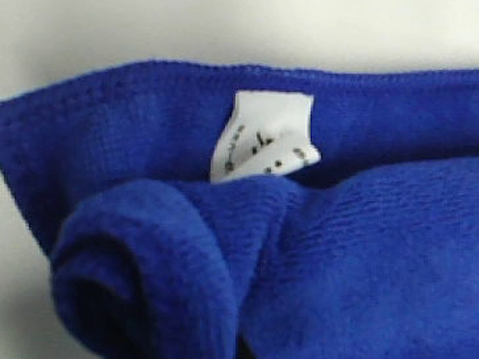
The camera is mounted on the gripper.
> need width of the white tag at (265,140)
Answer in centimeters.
2.1cm or so.
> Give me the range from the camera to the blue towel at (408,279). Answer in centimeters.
Close to 14.9cm.
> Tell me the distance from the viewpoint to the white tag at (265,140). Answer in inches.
5.8in from the camera.
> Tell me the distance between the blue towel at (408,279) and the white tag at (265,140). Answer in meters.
It's about 0.046m.
